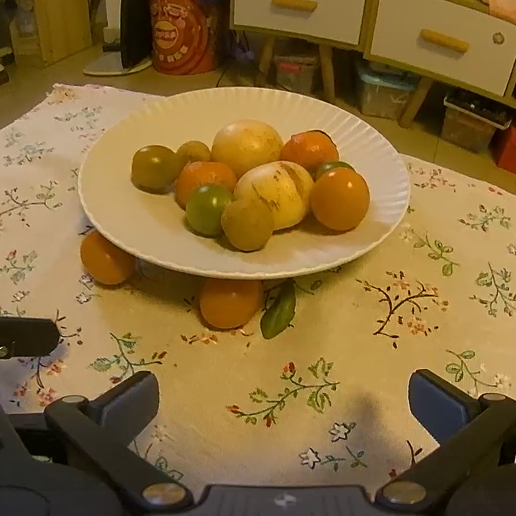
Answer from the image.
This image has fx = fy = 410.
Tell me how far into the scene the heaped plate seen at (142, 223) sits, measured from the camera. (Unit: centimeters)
21.5
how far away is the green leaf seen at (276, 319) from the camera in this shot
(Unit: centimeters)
21.2
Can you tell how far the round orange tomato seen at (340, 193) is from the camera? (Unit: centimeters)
21.0
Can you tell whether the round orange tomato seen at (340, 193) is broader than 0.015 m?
Yes.
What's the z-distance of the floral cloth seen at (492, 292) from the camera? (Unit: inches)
9.3
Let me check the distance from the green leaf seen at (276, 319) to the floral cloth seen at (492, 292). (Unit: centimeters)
14.1
